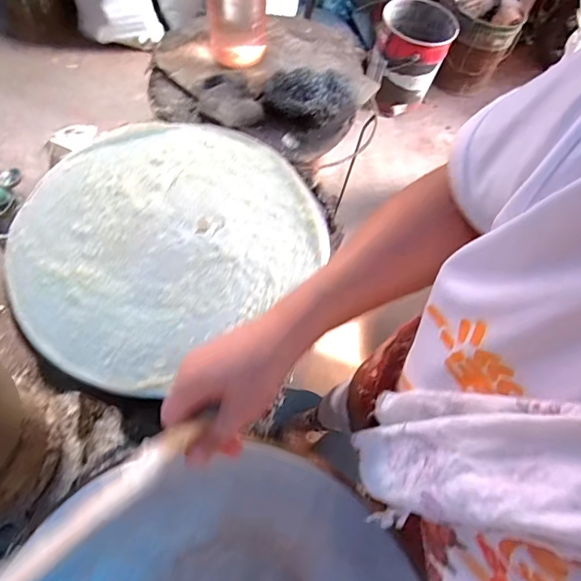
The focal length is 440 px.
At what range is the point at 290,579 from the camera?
0.367 metres

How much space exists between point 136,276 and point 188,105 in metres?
0.414

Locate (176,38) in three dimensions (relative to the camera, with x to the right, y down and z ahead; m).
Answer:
(-0.223, -0.493, 0.847)

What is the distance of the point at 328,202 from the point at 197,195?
582 millimetres

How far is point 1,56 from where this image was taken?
177.7cm

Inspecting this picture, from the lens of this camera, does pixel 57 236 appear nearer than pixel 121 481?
No

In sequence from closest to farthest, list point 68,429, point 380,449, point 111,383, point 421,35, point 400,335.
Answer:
1. point 380,449
2. point 111,383
3. point 400,335
4. point 68,429
5. point 421,35

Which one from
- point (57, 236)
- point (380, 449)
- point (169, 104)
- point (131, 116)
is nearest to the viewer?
point (380, 449)

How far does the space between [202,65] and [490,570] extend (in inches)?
33.95

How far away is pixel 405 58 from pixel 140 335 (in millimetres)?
1636

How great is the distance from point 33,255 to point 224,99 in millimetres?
441

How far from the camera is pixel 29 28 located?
1.834 m

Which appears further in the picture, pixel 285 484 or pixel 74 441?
pixel 74 441

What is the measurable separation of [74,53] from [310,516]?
2.082 m

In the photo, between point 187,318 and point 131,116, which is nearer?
point 187,318

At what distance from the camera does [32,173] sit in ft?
4.880

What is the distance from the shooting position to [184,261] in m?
0.511

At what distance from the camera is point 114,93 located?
5.587 feet

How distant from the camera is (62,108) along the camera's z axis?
1665 mm

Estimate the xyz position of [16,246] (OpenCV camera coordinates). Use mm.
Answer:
(-316, -51, 499)

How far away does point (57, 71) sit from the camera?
5.777ft

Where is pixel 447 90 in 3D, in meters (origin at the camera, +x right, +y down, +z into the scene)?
(0.668, -0.857, 1.903)

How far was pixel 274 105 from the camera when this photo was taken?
30.34 inches
